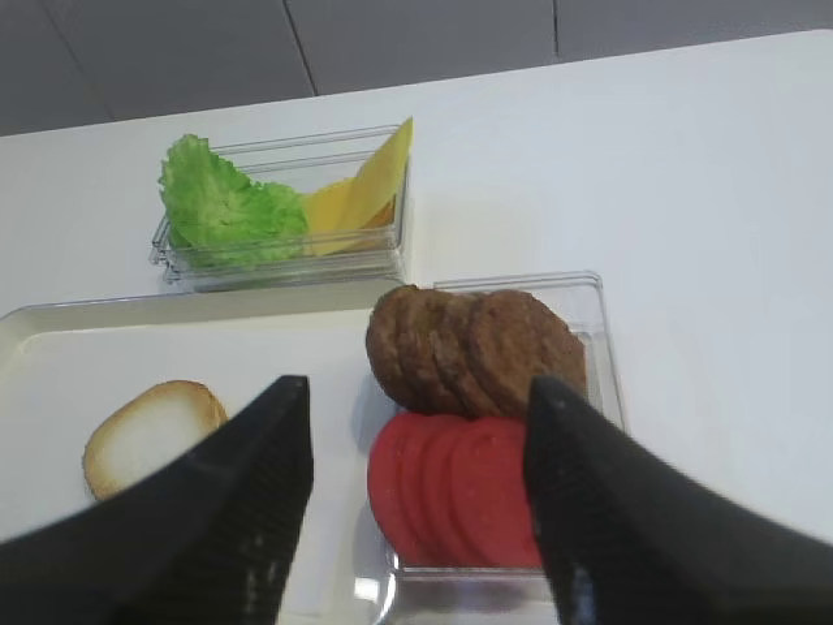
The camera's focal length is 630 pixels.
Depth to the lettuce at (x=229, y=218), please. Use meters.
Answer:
0.538 m.
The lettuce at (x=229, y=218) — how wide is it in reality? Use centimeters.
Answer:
Just about 11.7 cm.
